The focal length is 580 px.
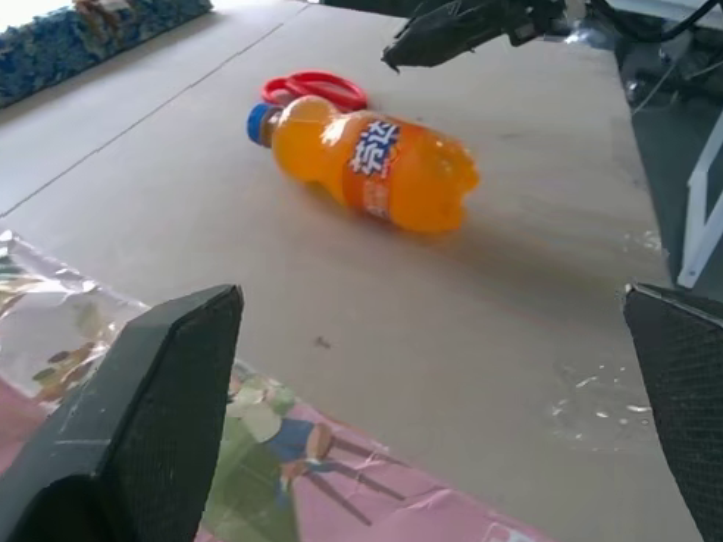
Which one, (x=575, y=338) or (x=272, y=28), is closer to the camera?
(x=575, y=338)

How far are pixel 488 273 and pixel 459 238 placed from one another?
1.36 inches

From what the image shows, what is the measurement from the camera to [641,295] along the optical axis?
9.4 centimetres

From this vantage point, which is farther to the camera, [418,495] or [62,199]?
[62,199]

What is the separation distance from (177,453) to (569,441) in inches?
7.99

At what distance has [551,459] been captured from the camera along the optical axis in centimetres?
22.9

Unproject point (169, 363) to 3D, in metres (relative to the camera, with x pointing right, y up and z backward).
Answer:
(-0.023, -0.011, -0.072)

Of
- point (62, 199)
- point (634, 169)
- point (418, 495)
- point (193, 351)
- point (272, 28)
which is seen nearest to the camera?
point (193, 351)

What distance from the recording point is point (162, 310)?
0.086 metres

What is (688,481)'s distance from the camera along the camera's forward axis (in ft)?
0.264

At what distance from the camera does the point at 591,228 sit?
0.370 meters

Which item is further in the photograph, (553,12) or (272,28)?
(272,28)

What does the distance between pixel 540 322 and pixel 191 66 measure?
0.419 m

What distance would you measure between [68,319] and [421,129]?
0.659 feet

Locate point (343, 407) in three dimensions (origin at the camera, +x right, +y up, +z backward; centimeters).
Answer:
(-0.7, -5.7, -24.2)

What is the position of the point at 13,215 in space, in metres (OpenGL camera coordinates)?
(-0.201, 0.032, -0.340)

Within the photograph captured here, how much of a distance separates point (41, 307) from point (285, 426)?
0.323ft

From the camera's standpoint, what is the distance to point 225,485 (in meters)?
0.158

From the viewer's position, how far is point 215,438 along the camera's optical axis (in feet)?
0.283

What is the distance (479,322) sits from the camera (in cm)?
29.1

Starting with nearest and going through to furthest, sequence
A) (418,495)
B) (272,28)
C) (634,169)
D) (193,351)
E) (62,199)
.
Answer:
(193,351), (418,495), (62,199), (634,169), (272,28)

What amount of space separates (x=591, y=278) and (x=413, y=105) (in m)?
0.250

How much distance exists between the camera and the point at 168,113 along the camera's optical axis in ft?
1.524
